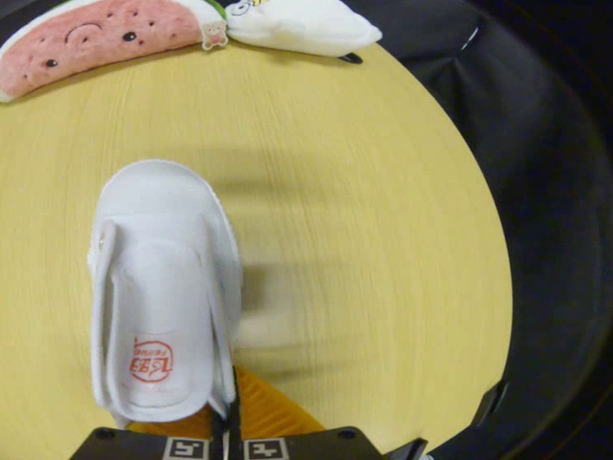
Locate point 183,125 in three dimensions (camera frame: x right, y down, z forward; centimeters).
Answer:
(-10.3, -11.1, 20.2)

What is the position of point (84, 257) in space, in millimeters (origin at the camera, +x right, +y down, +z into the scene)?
(-152, 20, 135)

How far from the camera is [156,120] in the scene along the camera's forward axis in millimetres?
195

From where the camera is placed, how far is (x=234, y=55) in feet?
0.87

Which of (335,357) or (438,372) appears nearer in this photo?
(335,357)

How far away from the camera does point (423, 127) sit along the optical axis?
32.6cm

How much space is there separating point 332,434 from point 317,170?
0.22 metres

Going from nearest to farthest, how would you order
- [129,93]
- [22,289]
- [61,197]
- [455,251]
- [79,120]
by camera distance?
[22,289]
[61,197]
[79,120]
[129,93]
[455,251]

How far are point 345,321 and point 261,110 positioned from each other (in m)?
0.23

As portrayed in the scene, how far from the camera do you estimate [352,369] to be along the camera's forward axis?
182 millimetres

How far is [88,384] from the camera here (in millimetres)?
102

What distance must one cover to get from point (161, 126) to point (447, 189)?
329 millimetres

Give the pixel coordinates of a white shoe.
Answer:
[164, 297]

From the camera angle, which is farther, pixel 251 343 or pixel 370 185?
pixel 370 185

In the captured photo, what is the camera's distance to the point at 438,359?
0.22 m

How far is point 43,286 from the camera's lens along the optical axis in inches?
4.46

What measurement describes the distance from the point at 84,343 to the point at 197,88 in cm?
29.1

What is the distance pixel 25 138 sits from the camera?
5.32 inches
